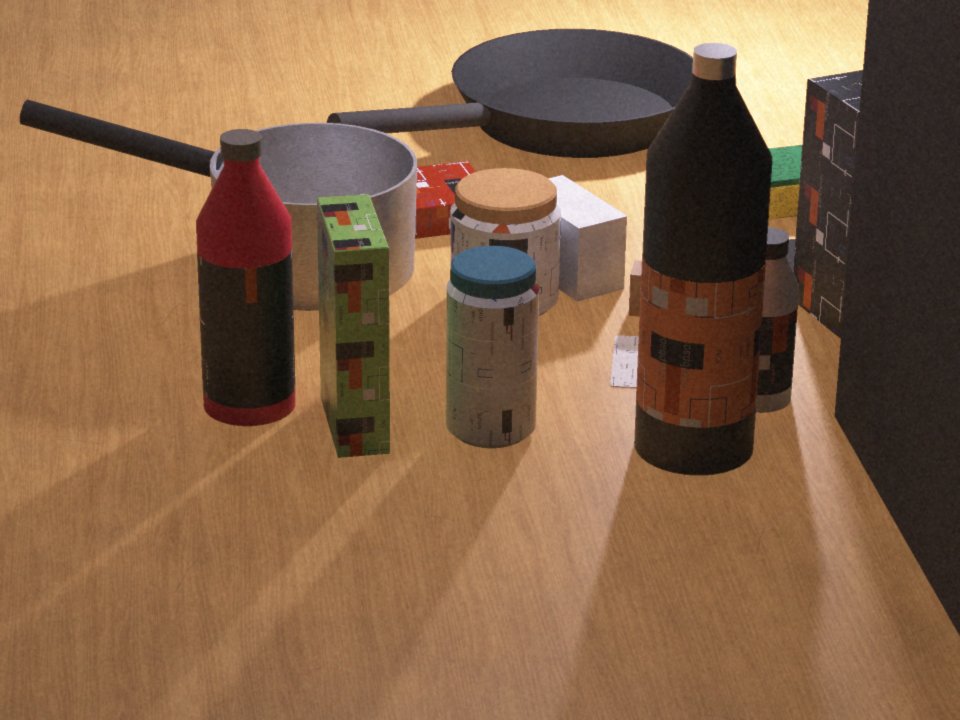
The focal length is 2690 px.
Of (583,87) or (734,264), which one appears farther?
(583,87)

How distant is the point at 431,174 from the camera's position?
7.712ft

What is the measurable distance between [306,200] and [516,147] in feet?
0.836

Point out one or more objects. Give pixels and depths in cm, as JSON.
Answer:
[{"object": "box", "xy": [354, 325], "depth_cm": 191.4}, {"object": "bottle", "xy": [703, 276], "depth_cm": 187.1}]

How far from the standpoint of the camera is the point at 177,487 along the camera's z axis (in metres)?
1.923

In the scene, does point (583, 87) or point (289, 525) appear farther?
point (583, 87)

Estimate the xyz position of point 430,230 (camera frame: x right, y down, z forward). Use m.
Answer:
(-0.042, -0.111, 2.299)

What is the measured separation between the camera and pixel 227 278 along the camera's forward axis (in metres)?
1.948

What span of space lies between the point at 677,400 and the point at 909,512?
185 millimetres

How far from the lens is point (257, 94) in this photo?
2587mm

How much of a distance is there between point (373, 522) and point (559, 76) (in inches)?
33.49

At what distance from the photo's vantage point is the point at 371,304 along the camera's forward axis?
1.909 metres

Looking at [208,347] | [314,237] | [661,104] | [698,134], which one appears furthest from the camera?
[661,104]

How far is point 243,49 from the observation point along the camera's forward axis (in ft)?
8.835

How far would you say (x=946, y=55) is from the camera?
171.5 cm

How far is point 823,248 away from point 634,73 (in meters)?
0.522

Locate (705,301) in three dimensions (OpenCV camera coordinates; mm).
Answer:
(158, -41, 1880)

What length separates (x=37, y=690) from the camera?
169.6 cm
